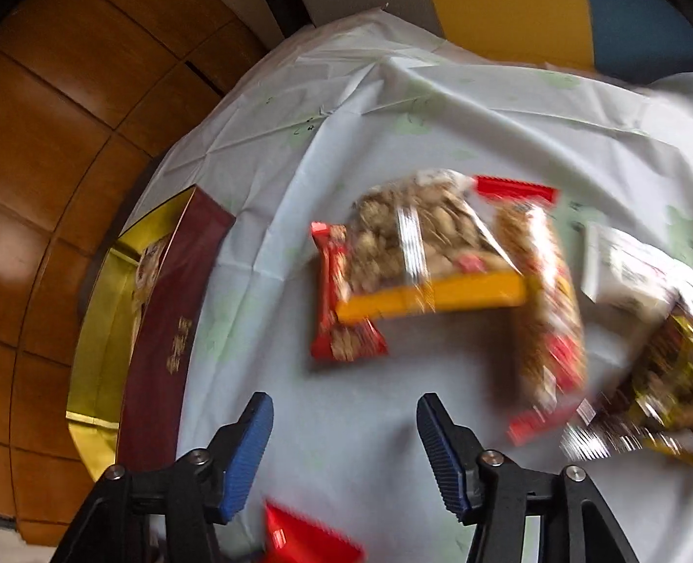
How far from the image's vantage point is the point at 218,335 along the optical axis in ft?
0.674

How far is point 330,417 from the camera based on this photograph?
14.1cm

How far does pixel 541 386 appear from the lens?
8.9 centimetres

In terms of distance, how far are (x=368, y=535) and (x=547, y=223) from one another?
0.168 metres

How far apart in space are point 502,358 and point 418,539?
0.094m

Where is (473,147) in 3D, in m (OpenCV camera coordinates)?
(0.083, -0.091, 0.173)

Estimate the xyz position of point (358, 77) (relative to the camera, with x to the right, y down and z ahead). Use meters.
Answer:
(0.014, -0.233, 0.283)

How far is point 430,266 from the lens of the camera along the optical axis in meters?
0.121

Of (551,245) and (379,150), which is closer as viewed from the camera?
(551,245)

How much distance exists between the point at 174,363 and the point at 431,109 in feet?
0.902

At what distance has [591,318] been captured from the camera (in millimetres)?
106

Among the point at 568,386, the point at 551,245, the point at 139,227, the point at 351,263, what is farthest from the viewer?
the point at 139,227

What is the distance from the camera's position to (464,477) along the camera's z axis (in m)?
0.062

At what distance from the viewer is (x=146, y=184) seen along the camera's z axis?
0.609 metres

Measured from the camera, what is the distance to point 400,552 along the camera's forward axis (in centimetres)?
9.5

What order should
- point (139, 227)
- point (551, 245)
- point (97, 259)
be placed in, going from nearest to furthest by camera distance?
point (551, 245), point (139, 227), point (97, 259)

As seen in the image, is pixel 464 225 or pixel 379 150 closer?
pixel 464 225

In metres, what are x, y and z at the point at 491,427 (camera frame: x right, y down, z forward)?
(0.064, 0.061, 0.108)

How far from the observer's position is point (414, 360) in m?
0.137

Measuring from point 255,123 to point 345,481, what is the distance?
0.405m

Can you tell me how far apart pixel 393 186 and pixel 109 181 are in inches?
40.70

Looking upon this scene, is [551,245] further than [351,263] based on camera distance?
No

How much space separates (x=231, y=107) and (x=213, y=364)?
43.5 centimetres
